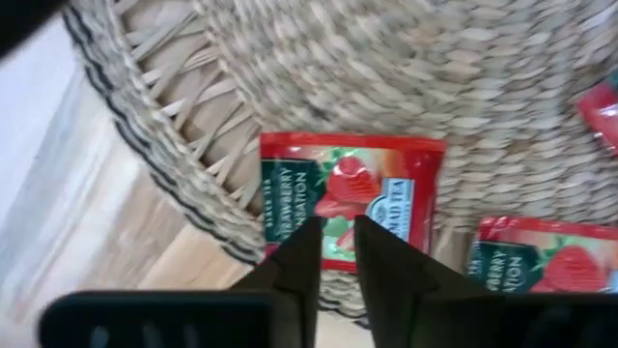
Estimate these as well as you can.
Prompt: Check: the spot at <98, 229> nearer than 100 mm to camera? (yes/no)
Response: No

Prompt: Range to the spot at <25, 167>?
Response: 171 mm

Prompt: What distance is the spot at <197, 150> from the camera at?
Response: 148 mm

Prompt: At what distance from the camera does the spot at <294, 124> appear?
Response: 133 mm

Prompt: What depth would a depth sensor at the camera report for the spot at <94, 126>?
Response: 155 mm

Prompt: What's nearer the camera in this picture, the spot at <62, 256> or the spot at <272, 44>?
Response: The spot at <272, 44>

